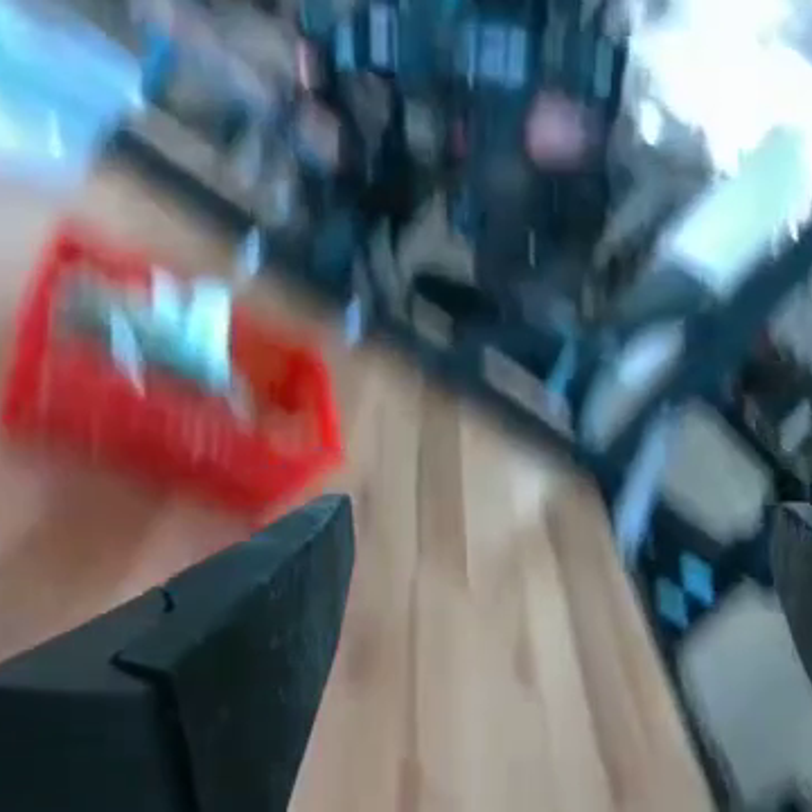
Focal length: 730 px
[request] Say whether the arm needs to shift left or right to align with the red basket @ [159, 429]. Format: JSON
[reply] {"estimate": "left"}
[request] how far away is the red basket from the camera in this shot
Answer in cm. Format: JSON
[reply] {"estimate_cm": 35.2}
